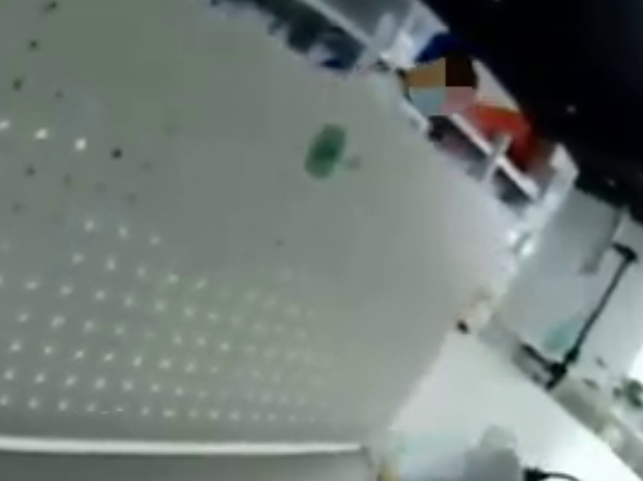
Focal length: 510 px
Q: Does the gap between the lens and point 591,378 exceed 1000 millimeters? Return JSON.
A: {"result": true}
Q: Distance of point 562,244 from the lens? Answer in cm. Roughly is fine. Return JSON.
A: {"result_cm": 495}
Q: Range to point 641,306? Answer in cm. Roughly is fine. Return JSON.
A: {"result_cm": 466}
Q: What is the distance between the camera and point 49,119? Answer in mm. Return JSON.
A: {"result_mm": 278}
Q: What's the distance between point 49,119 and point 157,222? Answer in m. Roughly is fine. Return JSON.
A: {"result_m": 0.11}
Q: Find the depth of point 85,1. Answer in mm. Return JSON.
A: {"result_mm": 262}
